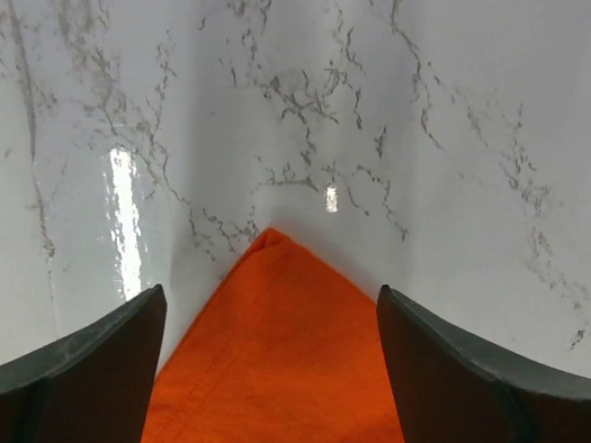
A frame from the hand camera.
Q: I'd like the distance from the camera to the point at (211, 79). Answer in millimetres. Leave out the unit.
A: 141
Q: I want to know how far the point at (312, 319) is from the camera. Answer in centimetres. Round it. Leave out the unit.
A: 17
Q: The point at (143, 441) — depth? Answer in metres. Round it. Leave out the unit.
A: 0.18
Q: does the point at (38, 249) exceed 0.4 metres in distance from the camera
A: no
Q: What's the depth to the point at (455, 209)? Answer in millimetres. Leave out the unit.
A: 158
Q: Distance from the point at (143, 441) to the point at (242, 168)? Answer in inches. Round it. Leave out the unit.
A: 5
